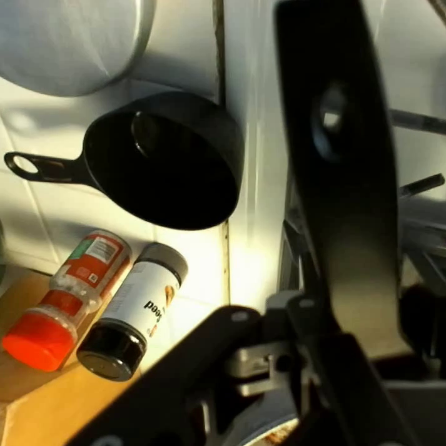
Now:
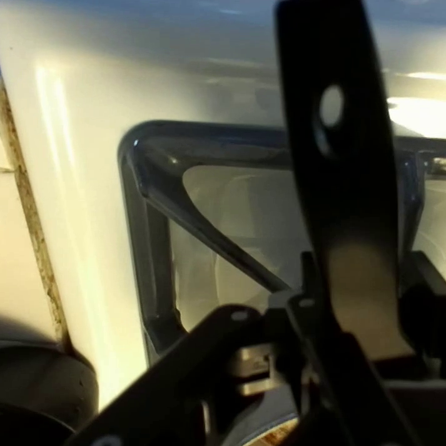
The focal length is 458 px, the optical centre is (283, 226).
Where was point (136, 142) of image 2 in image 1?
out of view
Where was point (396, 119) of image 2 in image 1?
out of view
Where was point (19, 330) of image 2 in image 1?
[181, 75]
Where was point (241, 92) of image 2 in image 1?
out of view
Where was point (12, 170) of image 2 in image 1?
out of view
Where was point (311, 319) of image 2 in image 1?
on the gripper
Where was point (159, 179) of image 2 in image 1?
out of view
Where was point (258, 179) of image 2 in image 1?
out of view
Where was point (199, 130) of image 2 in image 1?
out of view
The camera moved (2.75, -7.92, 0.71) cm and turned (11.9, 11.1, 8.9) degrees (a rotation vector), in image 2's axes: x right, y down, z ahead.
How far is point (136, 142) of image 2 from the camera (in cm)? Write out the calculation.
In image 1: out of view, so can't triangulate
Estimated depth ≈ 19.7 cm
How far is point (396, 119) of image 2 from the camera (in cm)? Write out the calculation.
In image 1: out of view, so can't triangulate
Estimated depth ≈ 19.2 cm
